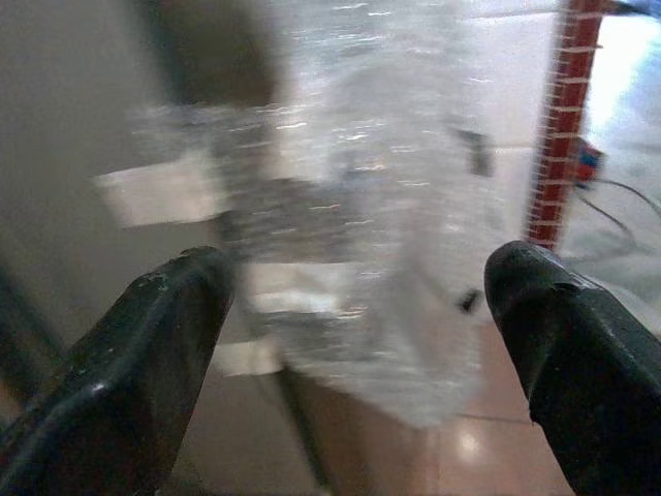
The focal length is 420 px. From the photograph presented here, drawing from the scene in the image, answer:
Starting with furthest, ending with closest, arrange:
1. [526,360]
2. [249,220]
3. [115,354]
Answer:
[249,220], [526,360], [115,354]

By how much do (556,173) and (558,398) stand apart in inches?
35.00

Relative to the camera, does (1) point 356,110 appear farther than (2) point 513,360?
Yes

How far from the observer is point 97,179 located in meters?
0.24

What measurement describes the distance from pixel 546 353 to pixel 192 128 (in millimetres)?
181

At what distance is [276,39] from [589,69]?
0.73 metres

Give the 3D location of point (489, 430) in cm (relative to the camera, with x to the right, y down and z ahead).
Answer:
(32.3, 38.4, 87.3)

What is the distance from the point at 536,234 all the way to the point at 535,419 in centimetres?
92.8

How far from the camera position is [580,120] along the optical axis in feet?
2.47

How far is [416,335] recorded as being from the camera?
0.28 m

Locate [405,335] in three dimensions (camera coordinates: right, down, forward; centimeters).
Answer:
(4.5, 5.7, 26.7)

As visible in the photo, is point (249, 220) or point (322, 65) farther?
point (249, 220)

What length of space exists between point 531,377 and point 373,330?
6.47 inches

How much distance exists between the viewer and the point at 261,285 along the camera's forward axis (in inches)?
9.86

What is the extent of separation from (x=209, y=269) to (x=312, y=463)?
0.41m

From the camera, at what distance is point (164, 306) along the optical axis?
6.9 cm

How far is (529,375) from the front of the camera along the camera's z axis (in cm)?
8.1

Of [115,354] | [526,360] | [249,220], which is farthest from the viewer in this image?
[249,220]

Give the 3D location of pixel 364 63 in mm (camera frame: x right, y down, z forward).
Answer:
(13, -77, 177)

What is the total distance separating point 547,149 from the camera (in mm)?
832

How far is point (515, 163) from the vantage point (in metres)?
0.81

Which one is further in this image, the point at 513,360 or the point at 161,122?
the point at 161,122

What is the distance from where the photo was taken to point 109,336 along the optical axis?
63 mm
